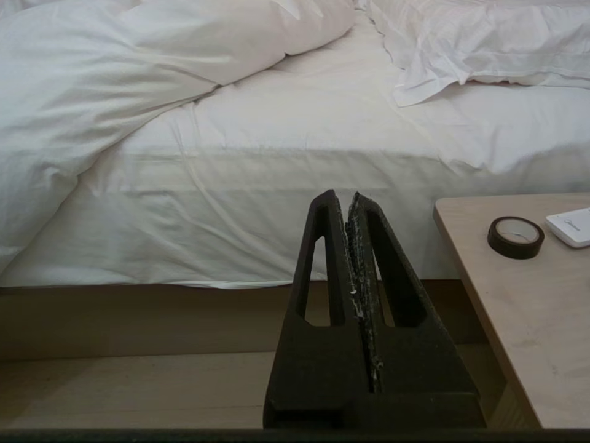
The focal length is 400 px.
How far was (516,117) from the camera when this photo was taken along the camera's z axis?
52.8 centimetres

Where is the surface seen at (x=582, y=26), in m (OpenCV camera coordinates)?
(0.422, -0.286, 0.556)

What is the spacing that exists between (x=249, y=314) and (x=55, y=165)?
18.49 inches

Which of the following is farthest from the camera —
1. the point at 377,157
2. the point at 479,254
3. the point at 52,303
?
the point at 52,303

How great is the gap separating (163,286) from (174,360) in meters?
0.22

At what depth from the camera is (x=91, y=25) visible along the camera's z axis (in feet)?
1.81

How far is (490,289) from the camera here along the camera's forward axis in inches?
14.63

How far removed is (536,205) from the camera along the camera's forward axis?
0.48 meters

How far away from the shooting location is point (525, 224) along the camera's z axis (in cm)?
42.2

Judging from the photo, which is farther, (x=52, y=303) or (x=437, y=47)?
(x=52, y=303)

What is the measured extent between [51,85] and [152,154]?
0.465 ft

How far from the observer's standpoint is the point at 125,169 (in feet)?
1.82

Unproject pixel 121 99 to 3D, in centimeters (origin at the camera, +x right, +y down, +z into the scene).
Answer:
(-23.0, -16.1, 53.8)

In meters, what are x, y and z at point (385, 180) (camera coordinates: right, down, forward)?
(0.121, -0.055, 0.530)

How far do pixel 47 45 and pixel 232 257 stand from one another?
37.3 centimetres

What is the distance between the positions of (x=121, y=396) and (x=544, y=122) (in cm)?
92.1

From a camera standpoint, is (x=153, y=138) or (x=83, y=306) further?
(x=83, y=306)

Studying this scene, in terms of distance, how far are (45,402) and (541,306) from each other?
3.100ft

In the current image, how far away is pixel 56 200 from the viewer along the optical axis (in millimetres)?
550

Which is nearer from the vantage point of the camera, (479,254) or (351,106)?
(479,254)

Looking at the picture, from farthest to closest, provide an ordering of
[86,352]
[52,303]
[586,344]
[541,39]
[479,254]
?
[86,352] → [52,303] → [541,39] → [479,254] → [586,344]

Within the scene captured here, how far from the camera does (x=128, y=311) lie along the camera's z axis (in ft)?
2.70

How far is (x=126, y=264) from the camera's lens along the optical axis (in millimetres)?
636
